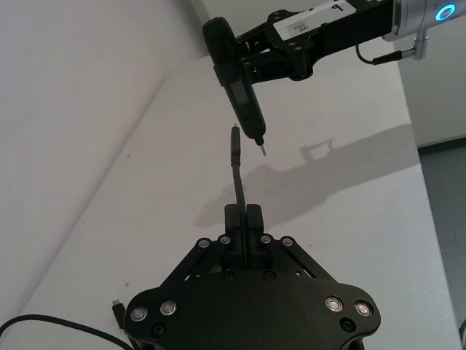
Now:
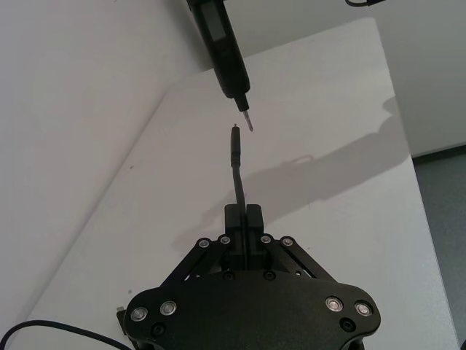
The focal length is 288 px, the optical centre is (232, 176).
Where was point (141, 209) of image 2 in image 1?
[138, 201]
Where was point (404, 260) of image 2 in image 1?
[407, 261]
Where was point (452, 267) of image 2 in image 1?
[448, 259]
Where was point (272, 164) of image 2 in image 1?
[273, 157]
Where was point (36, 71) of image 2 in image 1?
[28, 56]
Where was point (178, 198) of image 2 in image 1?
[175, 191]
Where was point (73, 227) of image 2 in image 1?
[69, 219]
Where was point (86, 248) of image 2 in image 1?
[82, 240]
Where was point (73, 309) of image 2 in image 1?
[69, 303]
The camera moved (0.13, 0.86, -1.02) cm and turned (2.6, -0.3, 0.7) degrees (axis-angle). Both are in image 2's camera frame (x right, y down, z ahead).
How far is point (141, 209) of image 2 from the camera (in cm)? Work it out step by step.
In image 1: (138, 201)
Lens distortion: small
Corrected for the turn = (138, 201) rotated by (-2.6, 0.3, -0.7) degrees = (140, 215)
Parallax in y = 215 - 209 = 6 px, too small to triangulate
Depth by eye ≈ 41.9 cm
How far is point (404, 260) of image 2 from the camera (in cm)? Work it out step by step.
In image 1: (407, 261)
Lens distortion: small
Corrected for the turn = (407, 261) rotated by (-2.6, 0.3, -0.7) degrees = (413, 274)
Parallax in y = 274 - 260 = 14 px
Pixels from centre = 274 - 176 = 98 px
Depth = (focal length × move down - pixels from centre × move ahead) / parallax = (288 × 0.86 - 98 × (-1.02)) / 14 = (247.68 - (-99.96)) / 14 = 347.64 / 14 = 24.8 cm
